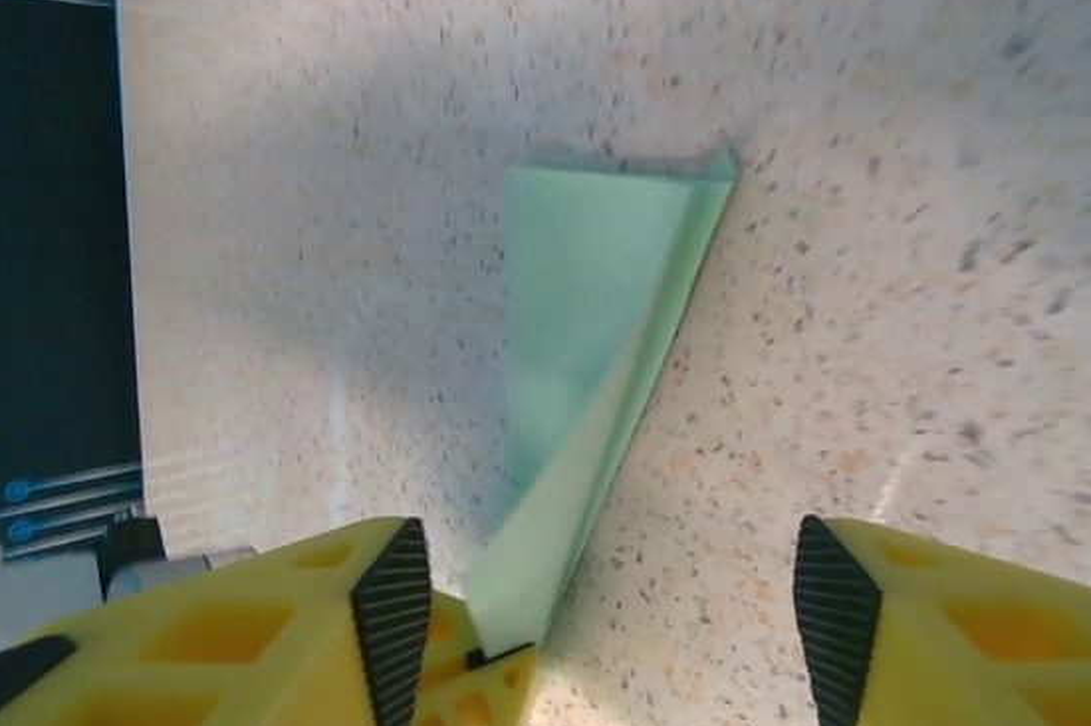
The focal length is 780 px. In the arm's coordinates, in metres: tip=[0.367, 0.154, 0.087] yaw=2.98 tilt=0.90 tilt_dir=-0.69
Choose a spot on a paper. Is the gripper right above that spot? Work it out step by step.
Paper: at (606, 248)
Going straight down, the gripper lands at: (922, 433)
Offset right in the picture ≈ -0.088 m
Offset up in the picture ≈ 0.034 m
Picture right, in the arm's axes = (cos(yaw), sin(yaw)) = (cos(2.98), sin(2.98)) = (-0.987, 0.161)
Picture up, in the arm's axes = (-sin(yaw), cos(yaw)) = (-0.161, -0.987)
Move = offset right × picture right + offset up × picture up = -0.088 × (-0.987, 0.161) + 0.034 × (-0.161, -0.987) = (0.081, -0.048) m
Goal = tip + move = (0.367, 0.154) + (0.081, -0.048) = (0.448, 0.106) m
Distance to move = √(0.081² + (-0.048)²) = 0.094 m
Lined up (within 0.02 m)? 0.094 ≥ 0.02, so no
